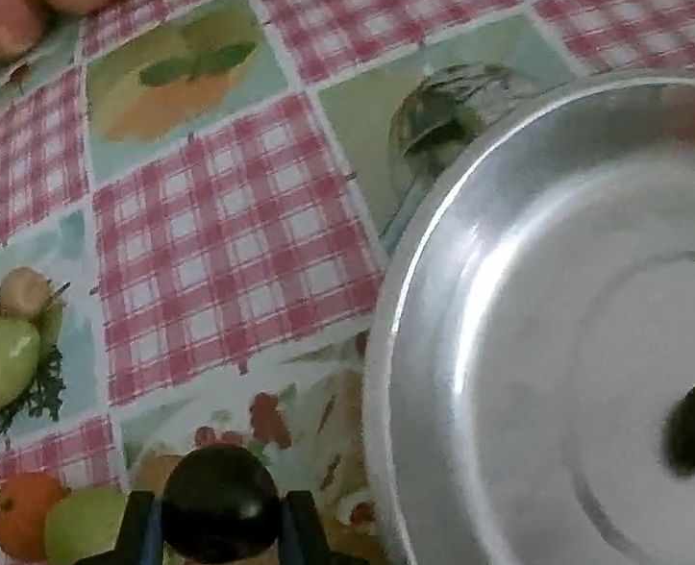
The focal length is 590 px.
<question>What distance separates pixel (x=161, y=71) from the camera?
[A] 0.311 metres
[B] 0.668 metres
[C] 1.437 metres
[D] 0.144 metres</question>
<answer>A</answer>
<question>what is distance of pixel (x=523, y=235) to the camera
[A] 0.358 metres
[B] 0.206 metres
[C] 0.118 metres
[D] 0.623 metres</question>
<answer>B</answer>
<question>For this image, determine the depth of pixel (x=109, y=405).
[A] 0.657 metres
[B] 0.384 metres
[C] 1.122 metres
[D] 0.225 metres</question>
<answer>D</answer>
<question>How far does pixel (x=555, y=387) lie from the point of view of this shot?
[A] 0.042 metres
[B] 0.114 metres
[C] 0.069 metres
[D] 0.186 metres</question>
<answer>D</answer>
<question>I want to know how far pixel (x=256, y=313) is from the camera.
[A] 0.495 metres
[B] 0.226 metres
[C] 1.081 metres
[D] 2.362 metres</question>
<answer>B</answer>
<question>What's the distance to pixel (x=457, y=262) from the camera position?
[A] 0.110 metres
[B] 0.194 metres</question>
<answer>B</answer>
